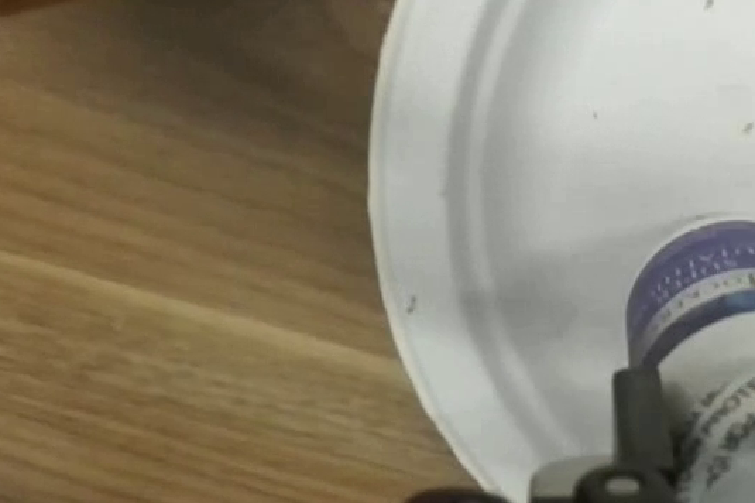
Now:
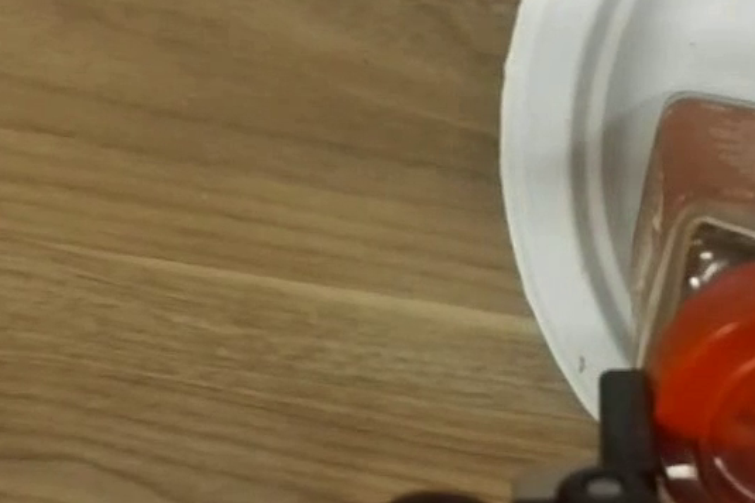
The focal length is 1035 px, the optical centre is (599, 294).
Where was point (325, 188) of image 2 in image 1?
[153, 177]
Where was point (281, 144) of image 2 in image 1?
[108, 120]
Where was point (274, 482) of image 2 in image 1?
out of view
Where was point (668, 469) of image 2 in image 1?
moved
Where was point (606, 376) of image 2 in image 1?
on the gripper
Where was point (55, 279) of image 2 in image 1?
out of view
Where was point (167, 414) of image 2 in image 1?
out of view
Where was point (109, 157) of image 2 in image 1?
out of view
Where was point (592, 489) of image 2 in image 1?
on the gripper
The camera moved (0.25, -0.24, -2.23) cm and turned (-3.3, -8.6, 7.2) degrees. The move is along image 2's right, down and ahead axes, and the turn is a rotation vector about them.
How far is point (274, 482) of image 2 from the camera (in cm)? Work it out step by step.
Match in image 1: out of view, so can't triangulate
Depth ≈ 30.6 cm
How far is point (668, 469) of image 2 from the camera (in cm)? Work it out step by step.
Match in image 1: it moved, so can't triangulate
Depth ≈ 15.1 cm
